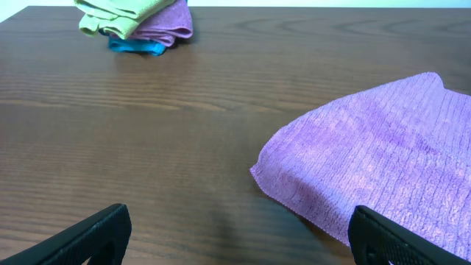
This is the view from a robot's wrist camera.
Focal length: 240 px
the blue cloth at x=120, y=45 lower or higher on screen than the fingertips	higher
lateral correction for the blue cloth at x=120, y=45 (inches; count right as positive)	-8.0
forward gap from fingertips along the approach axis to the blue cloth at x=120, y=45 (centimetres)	36.5
